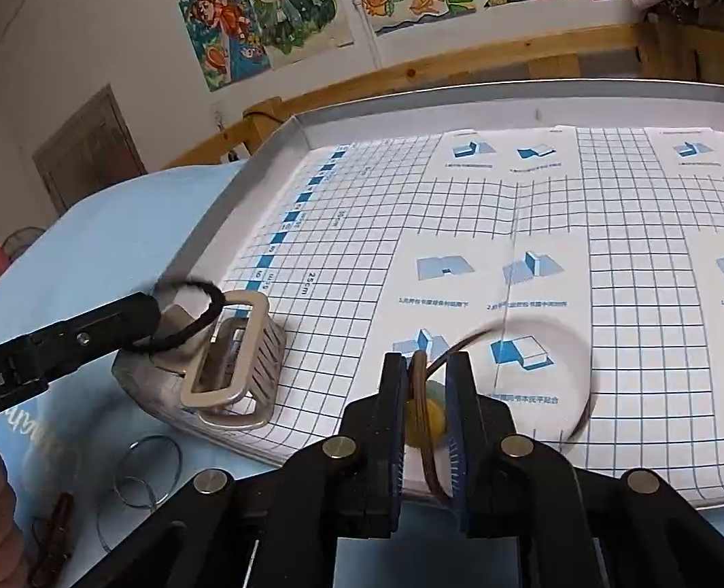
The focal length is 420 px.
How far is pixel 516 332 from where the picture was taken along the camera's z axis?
0.525 ft

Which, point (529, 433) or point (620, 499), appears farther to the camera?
point (529, 433)

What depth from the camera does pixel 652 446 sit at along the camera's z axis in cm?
10.9

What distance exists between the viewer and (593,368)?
0.136 meters

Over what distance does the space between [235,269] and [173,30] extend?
123.4 cm

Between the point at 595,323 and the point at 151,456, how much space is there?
21.8 centimetres

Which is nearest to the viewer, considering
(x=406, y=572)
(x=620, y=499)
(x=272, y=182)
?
(x=620, y=499)

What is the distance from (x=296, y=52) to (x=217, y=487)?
3.775 feet

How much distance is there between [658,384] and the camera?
121mm

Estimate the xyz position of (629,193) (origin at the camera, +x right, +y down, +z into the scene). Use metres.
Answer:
(0.139, -0.051, 0.183)

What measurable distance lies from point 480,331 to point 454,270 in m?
0.038

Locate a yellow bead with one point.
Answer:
[437,422]

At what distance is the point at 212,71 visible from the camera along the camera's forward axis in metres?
1.095

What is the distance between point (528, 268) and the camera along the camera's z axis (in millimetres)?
178

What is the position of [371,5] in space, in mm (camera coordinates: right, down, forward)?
(1, -701, 851)

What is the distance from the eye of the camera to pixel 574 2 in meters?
0.689

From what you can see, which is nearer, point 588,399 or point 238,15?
point 588,399

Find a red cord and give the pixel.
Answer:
(52, 534)

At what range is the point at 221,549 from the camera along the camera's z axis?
2.31 inches

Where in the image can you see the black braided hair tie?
[198,311]
